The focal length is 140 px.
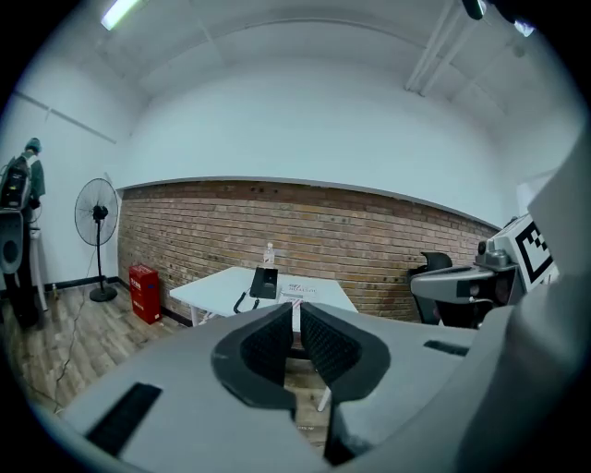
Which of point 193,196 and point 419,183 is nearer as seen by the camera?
point 419,183

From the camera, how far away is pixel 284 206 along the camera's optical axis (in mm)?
1047

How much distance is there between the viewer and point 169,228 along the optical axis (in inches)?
44.52

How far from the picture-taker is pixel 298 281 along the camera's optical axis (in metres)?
0.908

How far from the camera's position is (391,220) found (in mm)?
984

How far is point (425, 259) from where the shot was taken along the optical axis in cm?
94.8

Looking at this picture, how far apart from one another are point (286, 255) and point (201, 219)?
32.39 inches

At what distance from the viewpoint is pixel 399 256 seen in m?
0.969

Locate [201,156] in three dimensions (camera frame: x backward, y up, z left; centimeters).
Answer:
(-96.7, 67.7, 80.5)

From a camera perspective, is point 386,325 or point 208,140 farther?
point 208,140

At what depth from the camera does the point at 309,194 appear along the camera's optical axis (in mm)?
1036

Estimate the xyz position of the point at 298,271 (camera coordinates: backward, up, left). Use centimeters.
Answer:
(-102.1, -26.4, -1.9)

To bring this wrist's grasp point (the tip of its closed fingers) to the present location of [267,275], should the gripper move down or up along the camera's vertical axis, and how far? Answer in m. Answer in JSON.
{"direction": "down", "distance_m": 0.153}

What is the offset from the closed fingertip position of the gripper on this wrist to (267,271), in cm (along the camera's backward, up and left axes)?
(-61.6, -13.6, 16.2)

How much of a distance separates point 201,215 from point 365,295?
60.07 inches

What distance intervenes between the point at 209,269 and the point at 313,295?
95.1 cm

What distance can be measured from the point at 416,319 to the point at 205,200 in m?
2.211

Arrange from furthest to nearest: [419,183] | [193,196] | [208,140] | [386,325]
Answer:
[193,196] → [208,140] → [419,183] → [386,325]

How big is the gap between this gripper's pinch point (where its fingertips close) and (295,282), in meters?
0.820

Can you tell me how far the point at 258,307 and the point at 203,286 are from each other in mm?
317

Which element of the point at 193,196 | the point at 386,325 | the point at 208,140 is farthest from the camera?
the point at 193,196

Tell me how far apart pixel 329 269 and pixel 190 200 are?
1377mm

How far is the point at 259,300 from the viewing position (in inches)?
21.26

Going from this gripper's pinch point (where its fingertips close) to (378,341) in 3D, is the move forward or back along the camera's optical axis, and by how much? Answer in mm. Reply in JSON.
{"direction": "back", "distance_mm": 63}

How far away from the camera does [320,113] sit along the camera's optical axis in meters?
0.909

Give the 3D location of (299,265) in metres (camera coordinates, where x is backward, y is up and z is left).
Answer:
(-1.022, -0.222, -0.026)
